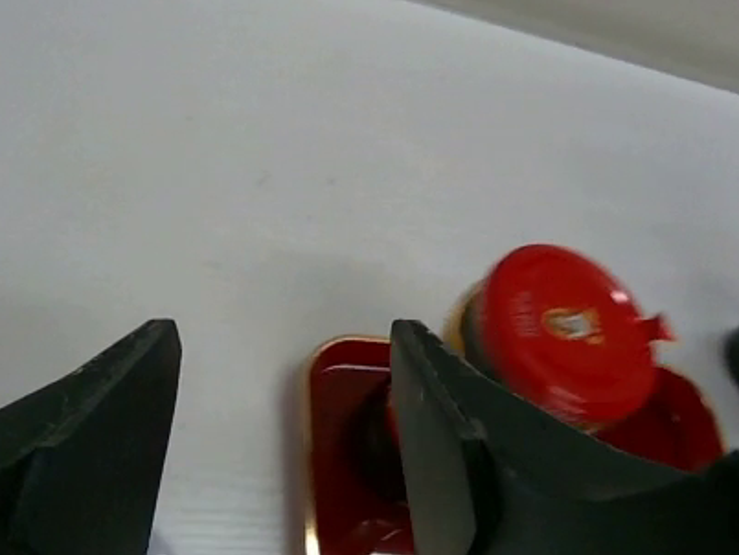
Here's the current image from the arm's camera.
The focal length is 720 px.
1. What's the z-distance of the point at (513, 344) from the camera, in centimetres? Reply in plain English.
The point at (513, 344) is at a depth of 23.5 cm.
2. Is the point at (539, 116) further back in the scene than the point at (397, 234)? Return a boolean.
true
3. In this picture, how far from the camera is the point at (675, 423), in centimetres? Reply in plain English.
The point at (675, 423) has a depth from the camera of 42.4 cm.
4. distance from camera to the point at (171, 217), in centimetres? Reply in plain English.
The point at (171, 217) sits 37.4 cm from the camera.
5. What distance is there between the point at (397, 234) and the point at (333, 85), in centimetres? Reply in plain English.
The Euclidean distance from the point at (397, 234) to the point at (333, 85) measures 12.0 cm.
6. Roughly how far is the point at (675, 423) from the point at (513, 344) in the actual scene, in centimetres? Reply in plain English.
A straight line from the point at (675, 423) to the point at (513, 344) would be 23.5 cm long.
7. 35 cm: is the point at (706, 339) farther than that from the camera? Return a boolean.
true
8. Depth of the point at (333, 85) from the viewer, in centimetres? Reply in plain English.
The photo places the point at (333, 85) at a depth of 47.4 cm.
